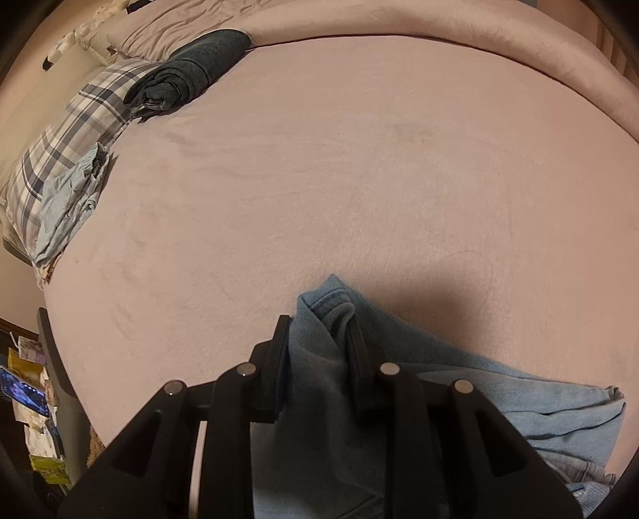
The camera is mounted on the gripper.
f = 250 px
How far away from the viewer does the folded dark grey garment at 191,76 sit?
0.268 m
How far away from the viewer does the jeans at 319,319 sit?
0.114 m
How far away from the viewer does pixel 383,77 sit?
0.196 m
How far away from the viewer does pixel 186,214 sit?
0.174 m
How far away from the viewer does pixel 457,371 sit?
0.091 m
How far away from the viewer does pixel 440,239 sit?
0.121 m
